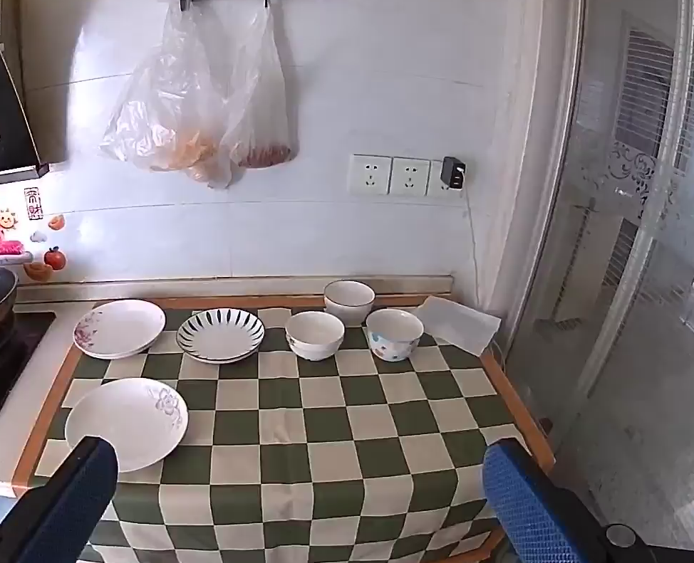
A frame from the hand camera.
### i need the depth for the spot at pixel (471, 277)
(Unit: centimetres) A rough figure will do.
108 centimeters

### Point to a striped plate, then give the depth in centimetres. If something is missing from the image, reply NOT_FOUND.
(219, 335), 88 centimeters

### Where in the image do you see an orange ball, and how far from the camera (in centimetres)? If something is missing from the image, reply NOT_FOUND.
NOT_FOUND

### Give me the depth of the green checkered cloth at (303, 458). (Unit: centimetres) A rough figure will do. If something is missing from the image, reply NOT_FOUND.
63 centimeters

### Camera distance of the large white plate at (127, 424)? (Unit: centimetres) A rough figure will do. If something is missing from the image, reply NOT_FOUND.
63 centimeters

